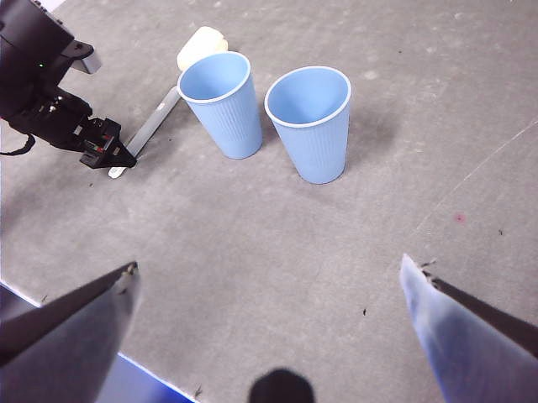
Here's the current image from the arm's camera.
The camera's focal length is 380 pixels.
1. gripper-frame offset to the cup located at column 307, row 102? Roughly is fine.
35 mm right, 23 mm up and 300 mm forward.
